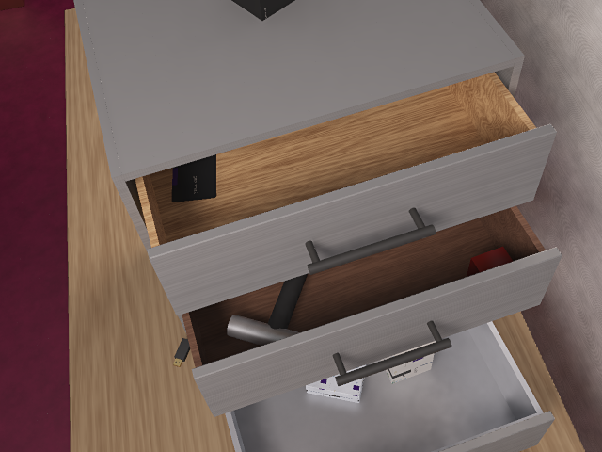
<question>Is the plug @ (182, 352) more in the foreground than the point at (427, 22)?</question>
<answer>nope</answer>
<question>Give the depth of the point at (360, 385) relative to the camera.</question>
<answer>101.8 centimeters</answer>
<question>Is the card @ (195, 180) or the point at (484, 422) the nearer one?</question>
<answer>the card @ (195, 180)</answer>
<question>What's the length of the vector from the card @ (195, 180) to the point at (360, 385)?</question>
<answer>42.4 centimeters</answer>
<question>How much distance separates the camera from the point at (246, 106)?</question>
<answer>70.1 centimeters</answer>
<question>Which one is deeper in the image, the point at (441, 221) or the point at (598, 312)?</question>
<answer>the point at (598, 312)</answer>
